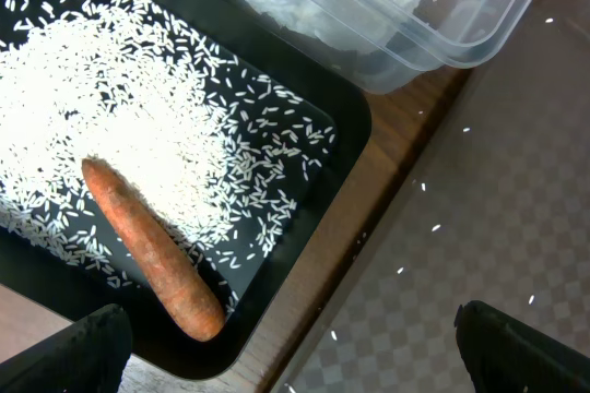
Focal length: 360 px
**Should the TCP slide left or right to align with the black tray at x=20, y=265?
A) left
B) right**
A) left

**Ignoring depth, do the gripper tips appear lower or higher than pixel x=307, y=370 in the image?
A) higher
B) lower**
A) higher

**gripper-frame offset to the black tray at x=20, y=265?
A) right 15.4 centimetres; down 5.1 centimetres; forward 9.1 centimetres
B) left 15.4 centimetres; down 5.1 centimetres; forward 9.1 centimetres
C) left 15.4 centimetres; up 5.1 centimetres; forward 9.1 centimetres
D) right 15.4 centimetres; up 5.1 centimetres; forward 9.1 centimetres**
B) left 15.4 centimetres; down 5.1 centimetres; forward 9.1 centimetres

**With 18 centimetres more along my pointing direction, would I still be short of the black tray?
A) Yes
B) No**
B) No

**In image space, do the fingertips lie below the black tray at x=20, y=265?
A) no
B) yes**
B) yes

